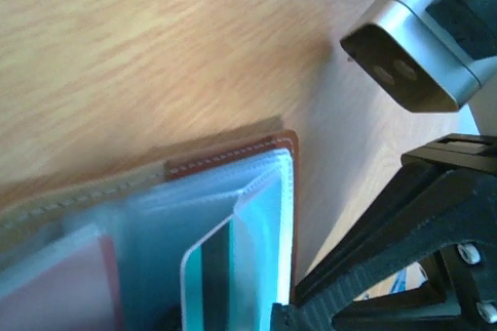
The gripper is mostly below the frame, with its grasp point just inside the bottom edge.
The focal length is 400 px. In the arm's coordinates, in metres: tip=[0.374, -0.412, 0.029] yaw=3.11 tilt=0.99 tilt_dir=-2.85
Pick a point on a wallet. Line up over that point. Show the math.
Wallet: at (31, 300)
Going straight down, the gripper lands at: (220, 321)
Offset right in the image: about -0.041 m
Offset up in the image: about 0.019 m
Image right, in the arm's axes = (cos(yaw), sin(yaw)) = (cos(3.11), sin(3.11)) = (-1.000, 0.032)
Image up, in the arm's axes = (-sin(yaw), cos(yaw)) = (-0.032, -1.000)
Move = offset right * image right + offset up * image up = -0.041 * (-1.000, 0.032) + 0.019 * (-0.032, -1.000) = (0.040, -0.020) m
New position = tip + move = (0.374, -0.412) + (0.040, -0.020) = (0.414, -0.432) m
Distance to move = sqrt(0.040^2 + (-0.020)^2) = 0.045 m
Lined up already (within 0.02 m)? 0.045 >= 0.02, so no
